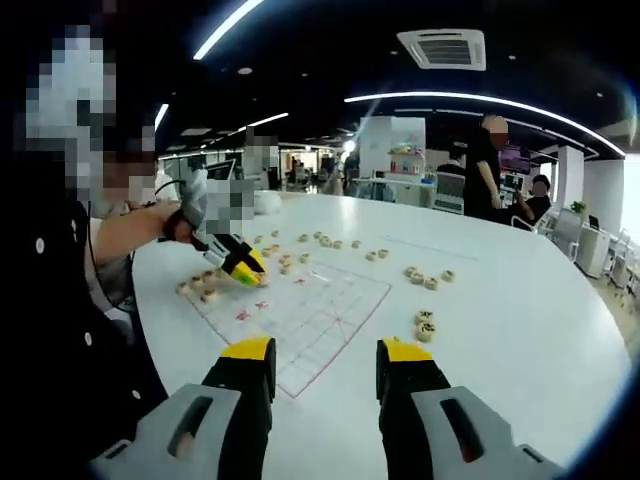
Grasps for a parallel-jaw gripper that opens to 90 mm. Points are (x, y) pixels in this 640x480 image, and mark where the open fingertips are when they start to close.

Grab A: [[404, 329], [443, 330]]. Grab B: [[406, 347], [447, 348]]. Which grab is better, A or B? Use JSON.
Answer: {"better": "A", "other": "misses"}

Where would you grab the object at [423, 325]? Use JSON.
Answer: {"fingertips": [[407, 325], [440, 327]]}

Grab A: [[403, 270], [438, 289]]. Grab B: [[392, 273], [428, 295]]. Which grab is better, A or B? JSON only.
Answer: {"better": "A", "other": "misses"}

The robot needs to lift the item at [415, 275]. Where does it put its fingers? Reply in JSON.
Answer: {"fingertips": [[404, 269], [438, 290]]}

